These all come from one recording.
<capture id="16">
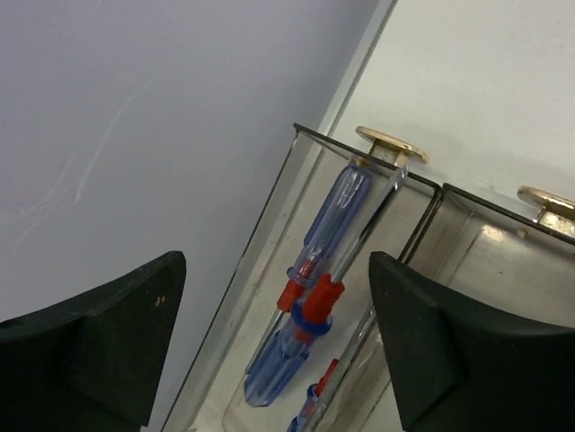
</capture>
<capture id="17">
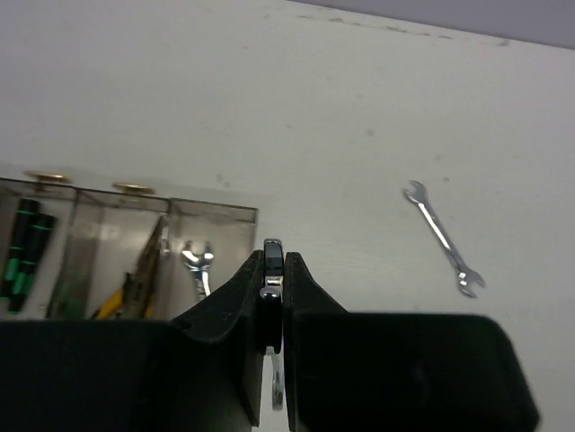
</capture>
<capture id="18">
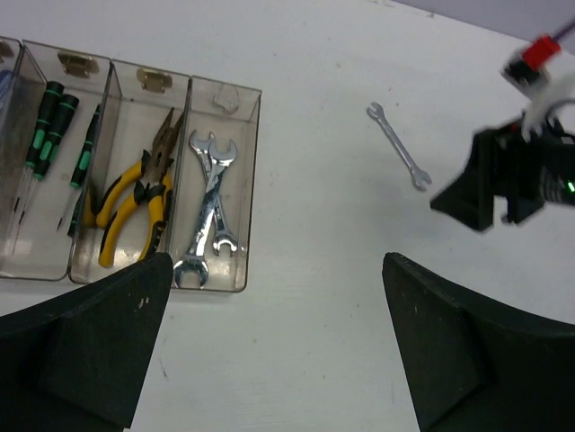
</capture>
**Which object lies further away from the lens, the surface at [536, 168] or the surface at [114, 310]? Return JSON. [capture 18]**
{"estimate": "surface at [536, 168]"}

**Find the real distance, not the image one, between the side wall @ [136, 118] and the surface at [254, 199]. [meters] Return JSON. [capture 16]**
{"estimate_m": 0.108}

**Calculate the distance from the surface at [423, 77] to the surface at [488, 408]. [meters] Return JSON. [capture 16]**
{"estimate_m": 0.186}

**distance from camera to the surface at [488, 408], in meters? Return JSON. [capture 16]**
{"estimate_m": 0.067}

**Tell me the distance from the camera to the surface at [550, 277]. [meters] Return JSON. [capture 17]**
{"estimate_m": 0.411}

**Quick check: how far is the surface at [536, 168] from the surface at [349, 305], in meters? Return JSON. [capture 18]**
{"estimate_m": 0.242}

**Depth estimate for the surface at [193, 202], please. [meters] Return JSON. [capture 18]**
{"estimate_m": 0.401}

